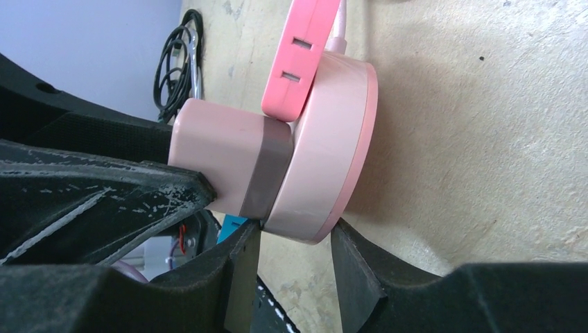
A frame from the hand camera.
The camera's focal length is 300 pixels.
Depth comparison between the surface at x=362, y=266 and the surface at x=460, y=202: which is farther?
Probably the surface at x=460, y=202.

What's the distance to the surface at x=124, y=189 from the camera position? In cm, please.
Around 10.6 cm.

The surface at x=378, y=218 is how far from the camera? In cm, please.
17.2 cm, roughly.

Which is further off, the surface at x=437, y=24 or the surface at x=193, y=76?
Looks like the surface at x=193, y=76.

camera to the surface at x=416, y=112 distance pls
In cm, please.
Approximately 15.6 cm.

